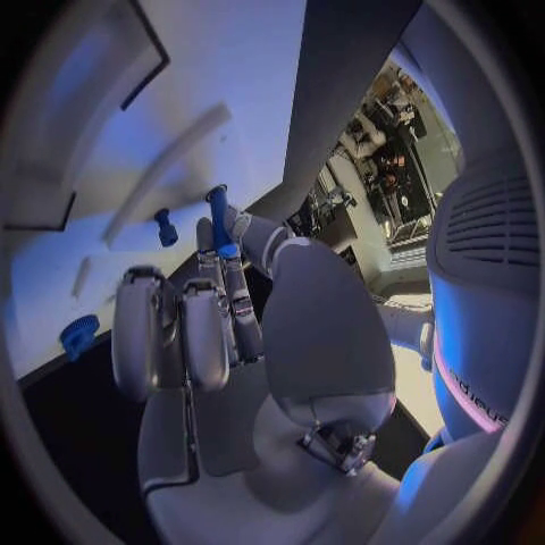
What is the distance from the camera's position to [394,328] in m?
0.351

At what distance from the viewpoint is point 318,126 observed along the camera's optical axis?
14.3 cm

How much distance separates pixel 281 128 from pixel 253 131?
0.032m

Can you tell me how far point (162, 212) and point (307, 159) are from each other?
0.207 meters

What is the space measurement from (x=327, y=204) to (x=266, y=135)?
4.741ft

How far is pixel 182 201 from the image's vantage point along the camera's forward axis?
10.3 centimetres

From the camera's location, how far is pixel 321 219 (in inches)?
55.62

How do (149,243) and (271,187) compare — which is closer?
(149,243)

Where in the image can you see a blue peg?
(220,221)

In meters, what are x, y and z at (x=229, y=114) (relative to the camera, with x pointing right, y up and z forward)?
(-0.024, 0.075, 0.072)

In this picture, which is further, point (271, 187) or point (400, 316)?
point (400, 316)

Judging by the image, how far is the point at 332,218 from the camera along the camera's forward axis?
1.386 m

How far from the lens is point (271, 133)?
0.370 feet

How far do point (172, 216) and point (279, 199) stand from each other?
0.241 meters

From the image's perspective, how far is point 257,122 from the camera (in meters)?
0.091

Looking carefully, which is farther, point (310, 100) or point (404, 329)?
point (404, 329)

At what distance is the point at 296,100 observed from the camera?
9.1 cm

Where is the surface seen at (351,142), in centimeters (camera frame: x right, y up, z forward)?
(126.4, 159.4, 187.0)
